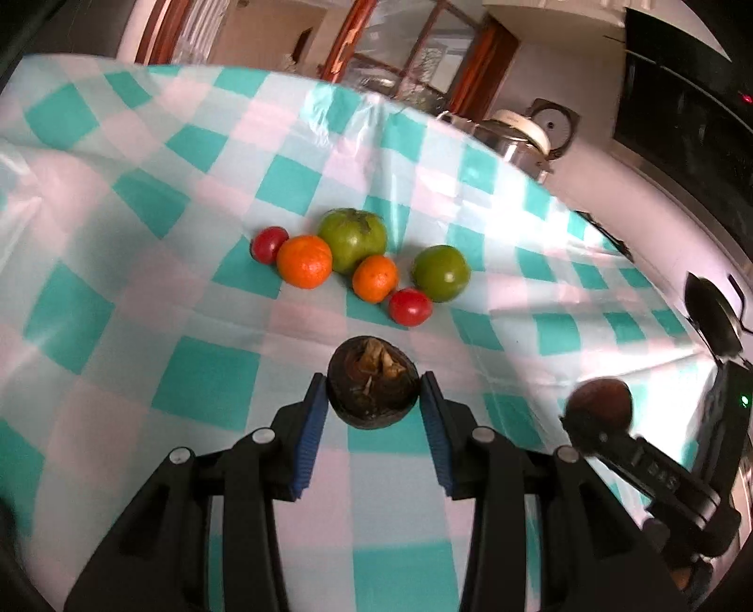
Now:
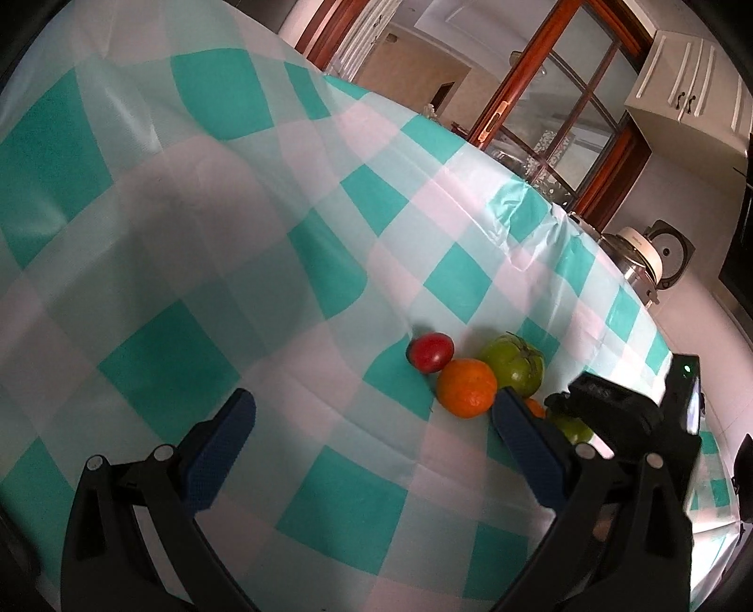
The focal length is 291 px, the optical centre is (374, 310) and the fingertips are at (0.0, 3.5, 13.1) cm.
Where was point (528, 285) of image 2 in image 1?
[361, 167]
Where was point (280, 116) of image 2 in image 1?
[104, 115]
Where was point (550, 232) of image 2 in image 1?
[369, 116]
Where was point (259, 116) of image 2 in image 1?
[86, 122]
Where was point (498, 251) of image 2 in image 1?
[322, 148]
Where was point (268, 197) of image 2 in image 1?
[94, 173]
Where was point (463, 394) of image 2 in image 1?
[295, 264]
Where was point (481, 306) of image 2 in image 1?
[315, 197]
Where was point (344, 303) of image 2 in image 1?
[182, 230]
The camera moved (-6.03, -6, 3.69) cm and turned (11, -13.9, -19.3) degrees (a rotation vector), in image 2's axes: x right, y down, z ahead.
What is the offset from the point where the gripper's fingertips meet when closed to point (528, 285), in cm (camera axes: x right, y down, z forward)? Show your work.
In image 1: (361, 167)
Lens distortion: too large to triangulate
Depth by eye ≈ 27.6 cm
Right of the camera ≈ 16.3 cm
Down from the camera ≈ -2.6 cm
From the fingertips = (right, down, depth) − fingertips = (16.3, -2.6, 27.6) − (0.0, 3.5, 13.1) = (16.3, -6.1, 14.5) cm
Is that point where the fingertips would close? no
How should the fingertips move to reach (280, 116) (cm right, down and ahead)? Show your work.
In image 1: (104, 115)
Lens distortion: too large to triangulate
Depth by eye ≈ 14.4 cm
Right of the camera ≈ -5.9 cm
Down from the camera ≈ -12.1 cm
From the fingertips = (right, down, depth) − fingertips = (-5.9, -12.1, 14.4) − (0.0, 3.5, 13.1) = (-5.9, -15.6, 1.3) cm
Is that point where the fingertips would close? no
